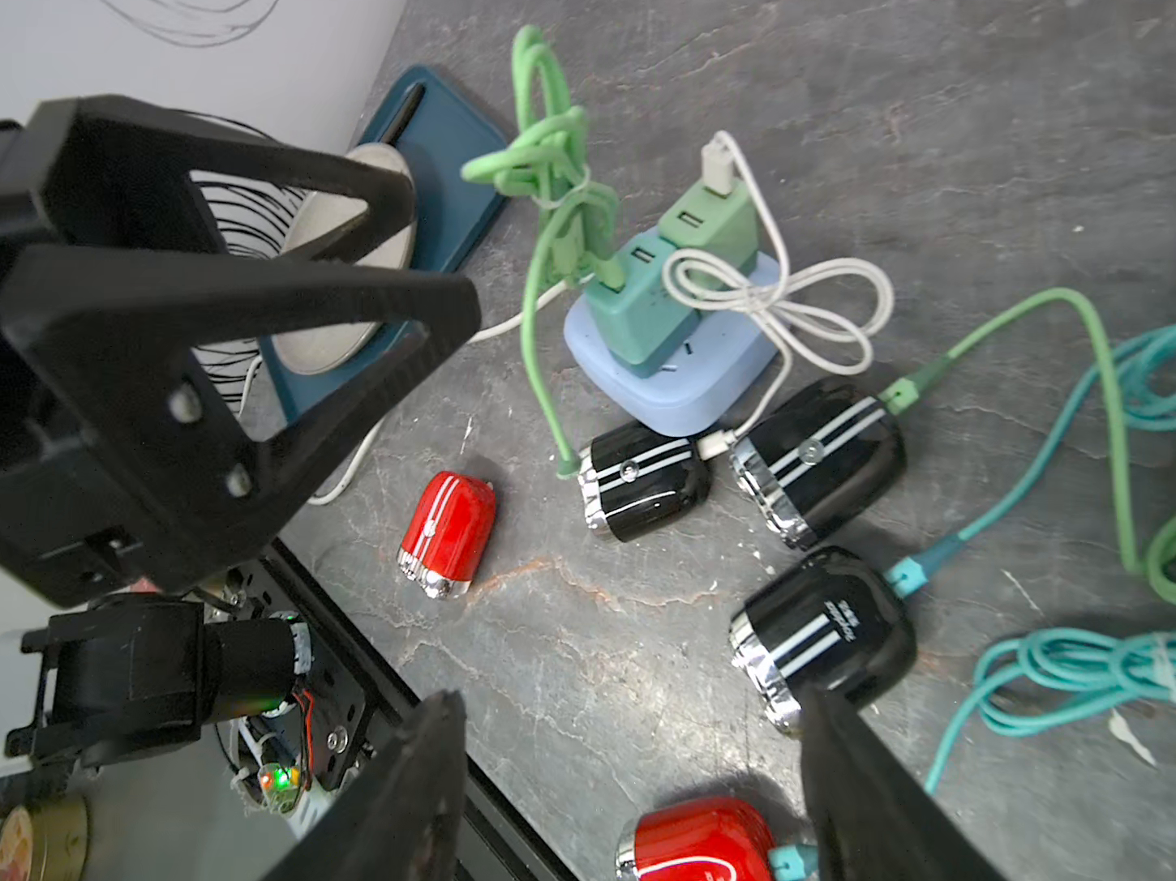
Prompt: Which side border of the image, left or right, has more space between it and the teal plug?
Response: left

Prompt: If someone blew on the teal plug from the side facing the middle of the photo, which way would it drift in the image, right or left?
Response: right

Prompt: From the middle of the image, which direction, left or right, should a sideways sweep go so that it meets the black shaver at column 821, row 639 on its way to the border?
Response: right

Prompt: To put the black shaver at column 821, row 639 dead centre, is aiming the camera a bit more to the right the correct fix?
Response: yes

